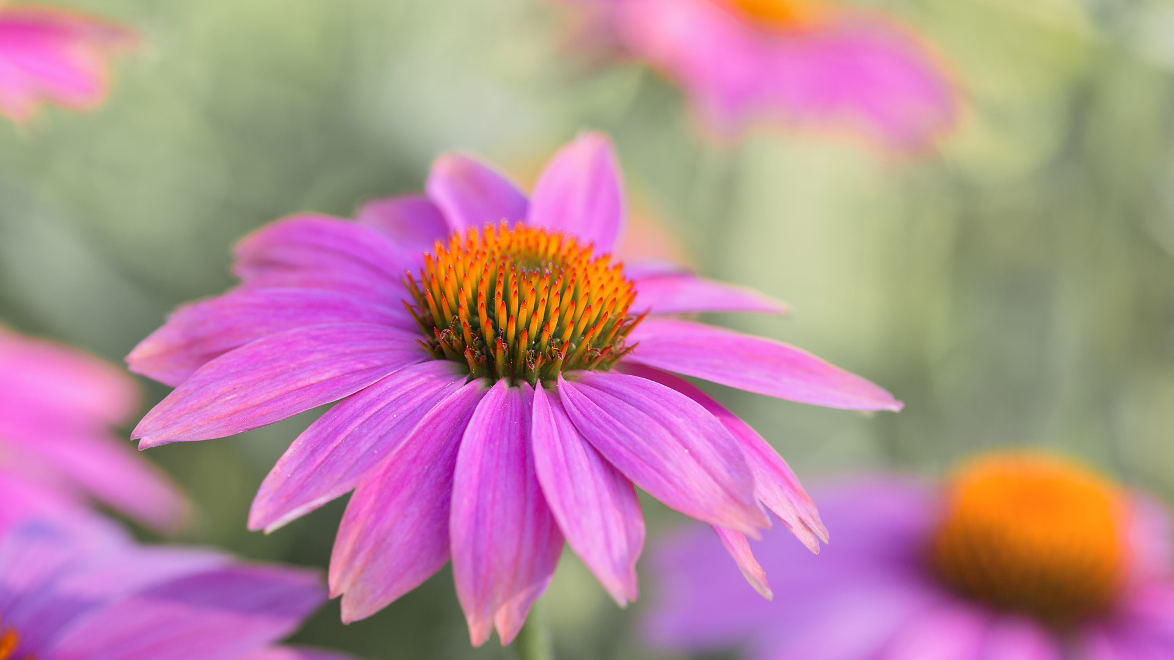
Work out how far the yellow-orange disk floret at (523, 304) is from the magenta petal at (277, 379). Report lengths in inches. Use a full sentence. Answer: The magenta petal at (277, 379) lies at a distance from the yellow-orange disk floret at (523, 304) of about 1.3 inches.
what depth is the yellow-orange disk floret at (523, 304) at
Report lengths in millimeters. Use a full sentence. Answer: Relative to the camera, the yellow-orange disk floret at (523, 304) sits at a depth of 181 millimeters.
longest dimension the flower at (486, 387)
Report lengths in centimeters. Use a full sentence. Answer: Taking its longest dimension, the flower at (486, 387) measures about 9.6 centimeters.
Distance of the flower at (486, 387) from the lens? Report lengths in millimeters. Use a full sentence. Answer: Relative to the camera, the flower at (486, 387) sits at a depth of 178 millimeters.
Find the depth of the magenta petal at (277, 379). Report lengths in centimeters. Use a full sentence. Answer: In camera coordinates, the magenta petal at (277, 379) has a depth of 16.8 centimeters.
